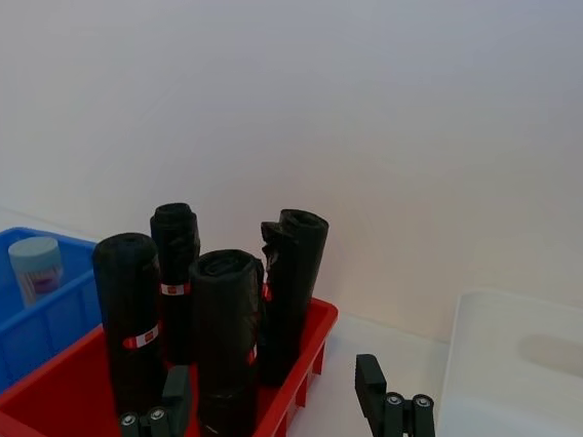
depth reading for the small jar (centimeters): 43.4
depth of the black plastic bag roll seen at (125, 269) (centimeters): 27.4
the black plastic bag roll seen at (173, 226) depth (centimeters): 34.3
